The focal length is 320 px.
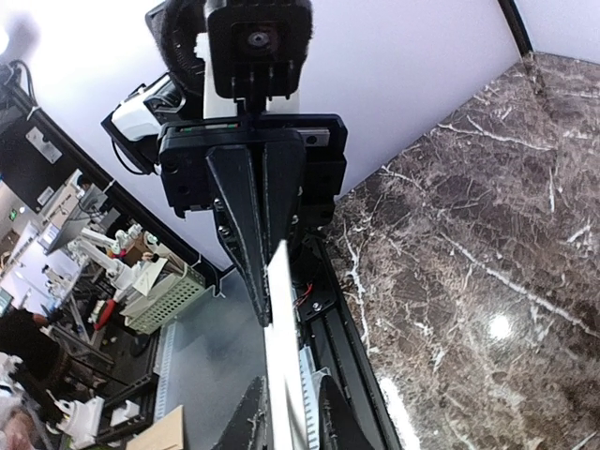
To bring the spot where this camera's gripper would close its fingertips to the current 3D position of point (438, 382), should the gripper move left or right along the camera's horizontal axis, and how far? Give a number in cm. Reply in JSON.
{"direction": "right", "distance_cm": 16.6}

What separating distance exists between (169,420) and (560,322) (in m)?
0.670

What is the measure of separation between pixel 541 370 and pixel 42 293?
13.617 feet

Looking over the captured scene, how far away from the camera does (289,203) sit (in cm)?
13.6

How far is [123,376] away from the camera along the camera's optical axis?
243.4cm

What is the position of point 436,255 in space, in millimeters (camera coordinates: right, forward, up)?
(208, 429, -43)

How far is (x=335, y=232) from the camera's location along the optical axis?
624 millimetres

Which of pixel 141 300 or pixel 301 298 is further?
pixel 141 300

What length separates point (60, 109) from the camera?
540 millimetres

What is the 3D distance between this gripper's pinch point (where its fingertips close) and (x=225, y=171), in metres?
0.094

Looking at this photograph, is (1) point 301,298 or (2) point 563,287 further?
(1) point 301,298

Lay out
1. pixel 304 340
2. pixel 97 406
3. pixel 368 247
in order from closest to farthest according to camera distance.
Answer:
pixel 304 340, pixel 368 247, pixel 97 406

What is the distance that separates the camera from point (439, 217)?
47.1 centimetres

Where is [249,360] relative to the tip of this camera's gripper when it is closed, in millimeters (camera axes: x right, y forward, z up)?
(-73, 436, -185)

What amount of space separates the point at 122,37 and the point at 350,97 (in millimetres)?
481

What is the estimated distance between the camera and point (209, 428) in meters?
0.467

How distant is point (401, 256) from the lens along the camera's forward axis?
47.3 cm

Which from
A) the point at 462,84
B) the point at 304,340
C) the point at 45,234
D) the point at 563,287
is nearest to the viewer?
the point at 563,287

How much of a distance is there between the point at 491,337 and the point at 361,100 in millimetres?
514

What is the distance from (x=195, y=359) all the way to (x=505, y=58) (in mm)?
1025

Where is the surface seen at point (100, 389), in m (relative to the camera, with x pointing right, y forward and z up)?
(-1.663, 2.217, -1.430)

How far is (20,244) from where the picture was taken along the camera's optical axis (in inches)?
116.44

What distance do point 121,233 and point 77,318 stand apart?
101.40 inches

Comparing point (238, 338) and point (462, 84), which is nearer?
point (238, 338)

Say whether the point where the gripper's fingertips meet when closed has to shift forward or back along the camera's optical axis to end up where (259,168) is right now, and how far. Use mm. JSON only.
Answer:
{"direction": "forward", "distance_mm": 57}

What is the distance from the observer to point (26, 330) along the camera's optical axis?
174.8cm

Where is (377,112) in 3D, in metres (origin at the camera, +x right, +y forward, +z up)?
(0.184, 0.644, 0.243)
